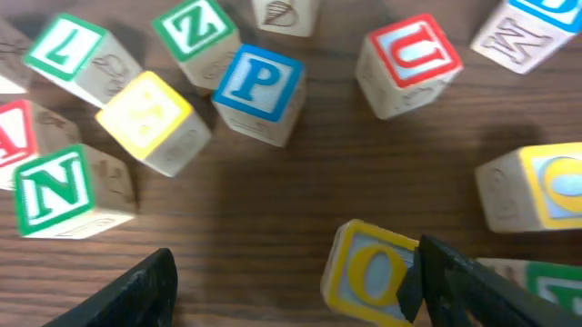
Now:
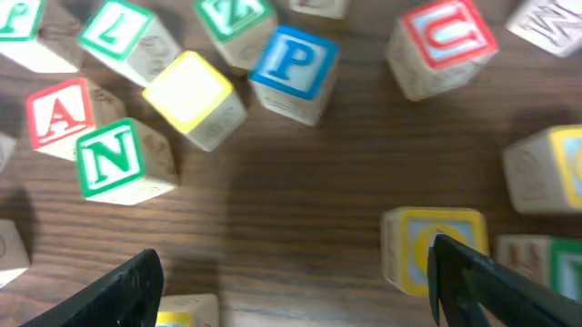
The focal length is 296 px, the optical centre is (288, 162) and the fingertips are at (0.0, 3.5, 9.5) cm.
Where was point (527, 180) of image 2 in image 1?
[500, 198]
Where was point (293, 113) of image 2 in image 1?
[259, 134]
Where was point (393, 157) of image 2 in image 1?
[365, 178]
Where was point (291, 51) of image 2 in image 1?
[255, 70]
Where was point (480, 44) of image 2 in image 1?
[445, 62]
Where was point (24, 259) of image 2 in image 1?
out of view
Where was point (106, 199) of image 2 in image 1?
[50, 235]
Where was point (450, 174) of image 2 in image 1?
[423, 194]
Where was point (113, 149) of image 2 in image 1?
[58, 179]
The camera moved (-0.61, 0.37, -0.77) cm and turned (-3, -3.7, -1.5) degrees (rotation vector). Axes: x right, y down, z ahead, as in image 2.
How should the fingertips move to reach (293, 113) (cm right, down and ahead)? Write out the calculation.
In image 1: (259, 134)
Lens distortion: small
Corrected for the turn = (259, 134) rotated by (3, 3.7, 1.5) degrees = (279, 118)
Disparity in x = 279 - 293 = -14 px
Pixels from centre = 279 - 288 = -9 px
Depth = (focal length * move right - pixels from centre * move ahead) / disparity = (296 * (-0.61) - (-9) * (-0.77)) / (-14) = (-180.56 - 6.93) / (-14) = -187.49 / (-14) = 13.4 cm
Right of the camera = (x - centre x) * depth / focal length = (293 - 288) * 13.4 / 296 = 0.2 cm
Down from the camera = (y - centre y) * depth / focal length = (113 - 162) * 13.4 / 296 = -2.2 cm
Offset = (right, down, depth) - fingertips = (0.2, -2.2, 13.4) - (0.0, 3.5, 9.5) = (0.2, -5.7, 3.9) cm
Between the fingers? no
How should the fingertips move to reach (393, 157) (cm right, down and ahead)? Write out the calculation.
In image 1: (365, 178)
Lens distortion: small
Corrected for the turn = (365, 178) rotated by (3, 3.7, 1.5) degrees = (385, 165)
Disparity in x = 385 - 393 = -8 px, too small to triangulate
Depth ≈ 14.3 cm
Right of the camera = (x - centre x) * depth / focal length = (393 - 288) * 14.3 / 296 = 5.1 cm
Down from the camera = (y - centre y) * depth / focal length = (157 - 162) * 14.3 / 296 = -0.2 cm
Offset = (right, down, depth) - fingertips = (5.1, -0.2, 14.3) - (0.0, 3.5, 9.5) = (5.1, -3.7, 4.8) cm
Between the fingers? no
